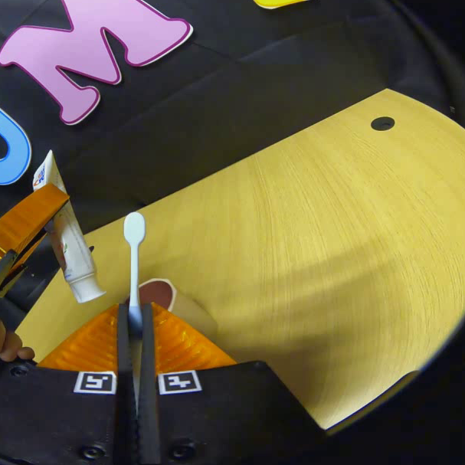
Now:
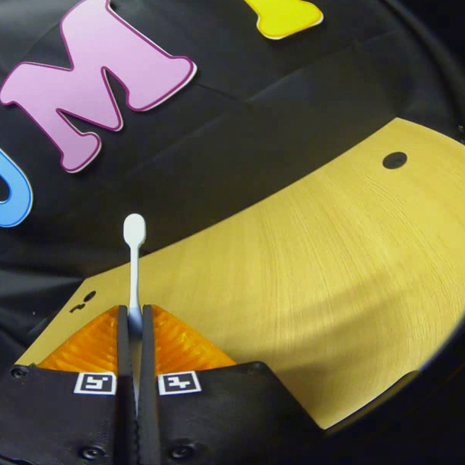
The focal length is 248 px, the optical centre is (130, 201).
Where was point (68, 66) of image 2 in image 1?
[68, 27]
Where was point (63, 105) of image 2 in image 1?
[63, 62]
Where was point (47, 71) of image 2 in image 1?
[46, 33]
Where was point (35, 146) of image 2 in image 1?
[34, 102]
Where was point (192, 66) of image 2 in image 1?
[189, 27]
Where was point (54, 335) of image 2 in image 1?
[55, 290]
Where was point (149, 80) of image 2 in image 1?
[147, 38]
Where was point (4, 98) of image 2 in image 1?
[3, 59]
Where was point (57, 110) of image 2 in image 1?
[57, 67]
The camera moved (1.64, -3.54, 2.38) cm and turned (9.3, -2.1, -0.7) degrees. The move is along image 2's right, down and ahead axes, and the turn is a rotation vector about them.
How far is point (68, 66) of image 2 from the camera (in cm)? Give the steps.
In image 1: (68, 27)
Lens distortion: too large to triangulate
Estimated depth: about 41.6 cm
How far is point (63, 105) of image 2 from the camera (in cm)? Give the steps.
In image 1: (63, 62)
Lens distortion: too large to triangulate
Estimated depth: about 46.7 cm
